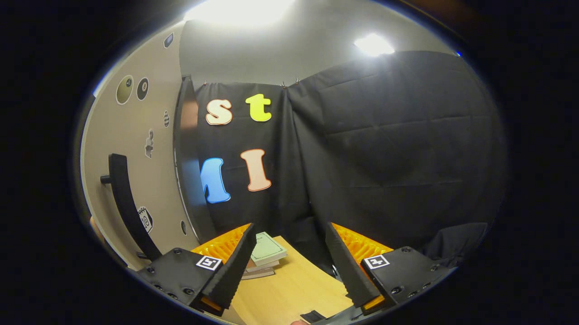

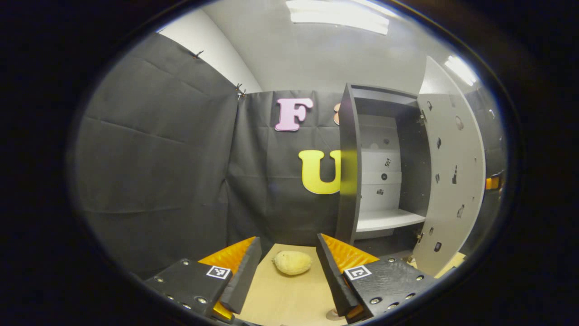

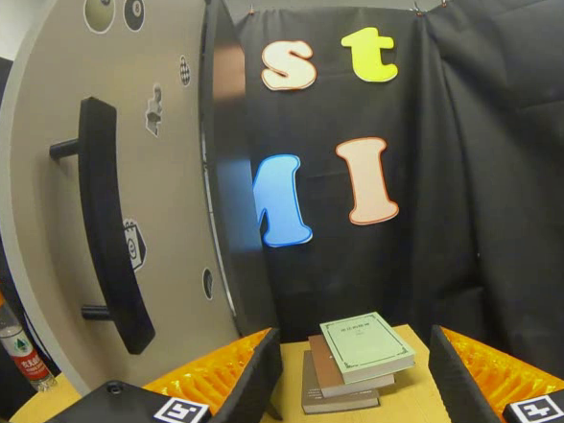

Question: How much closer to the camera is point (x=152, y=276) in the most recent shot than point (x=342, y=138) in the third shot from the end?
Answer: 19.7 inches

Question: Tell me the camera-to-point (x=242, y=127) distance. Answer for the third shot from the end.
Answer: ~32.3 inches

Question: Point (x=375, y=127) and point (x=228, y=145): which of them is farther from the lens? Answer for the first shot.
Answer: Point (x=228, y=145)

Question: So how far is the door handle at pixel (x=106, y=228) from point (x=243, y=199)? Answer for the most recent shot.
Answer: ~15.9 inches

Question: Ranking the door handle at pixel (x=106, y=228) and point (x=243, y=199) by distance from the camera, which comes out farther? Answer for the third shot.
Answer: Point (x=243, y=199)

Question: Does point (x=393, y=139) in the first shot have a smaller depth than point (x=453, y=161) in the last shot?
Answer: Yes

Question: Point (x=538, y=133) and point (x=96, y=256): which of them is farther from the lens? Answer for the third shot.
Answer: Point (x=538, y=133)

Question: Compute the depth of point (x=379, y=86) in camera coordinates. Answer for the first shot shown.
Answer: ~20.8 inches

